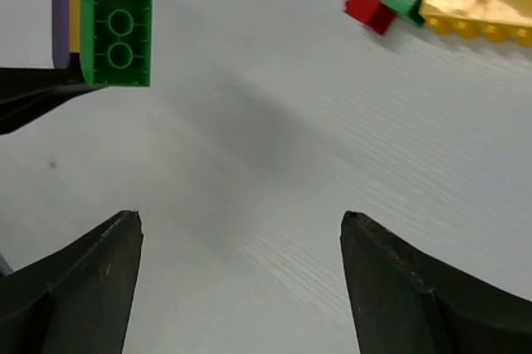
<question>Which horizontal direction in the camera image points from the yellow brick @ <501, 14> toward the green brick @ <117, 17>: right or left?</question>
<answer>Left.</answer>
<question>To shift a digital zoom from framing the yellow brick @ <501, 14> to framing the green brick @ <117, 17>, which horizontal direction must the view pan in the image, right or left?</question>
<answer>Left.</answer>
